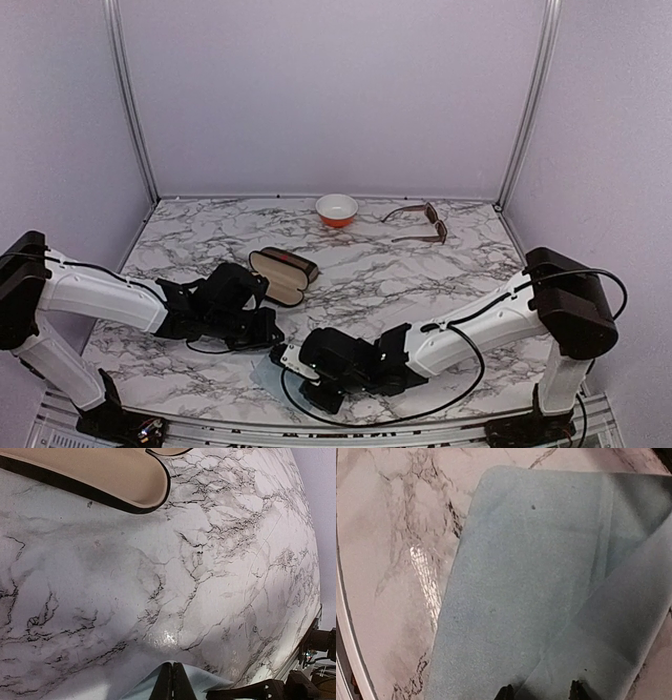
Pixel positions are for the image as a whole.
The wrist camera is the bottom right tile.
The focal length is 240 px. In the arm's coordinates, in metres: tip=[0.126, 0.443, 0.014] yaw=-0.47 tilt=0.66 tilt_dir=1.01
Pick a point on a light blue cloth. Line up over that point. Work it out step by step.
Light blue cloth: pixel (531, 583)
Spot straight below the gripper: (541, 695)
Error right in the image: about -0.003 m
Error up in the image: about 0.049 m
Image right, in the arm's axes = (cos(yaw), sin(yaw)) = (cos(-0.47), sin(-0.47)) = (0.892, -0.453)
Image up, in the arm's axes = (-sin(yaw), cos(yaw)) = (0.453, 0.892)
Move = error right * image right + error up * image up = -0.003 * (0.892, -0.453) + 0.049 * (0.453, 0.892) = (0.020, 0.045) m
New position = tip + move = (0.126, 0.443) + (0.020, 0.045) = (0.146, 0.488) m
Length of the move = sqrt(0.020^2 + 0.045^2) = 0.049 m
Lined up before moving (within 0.02 m)? 0.049 >= 0.02, so no
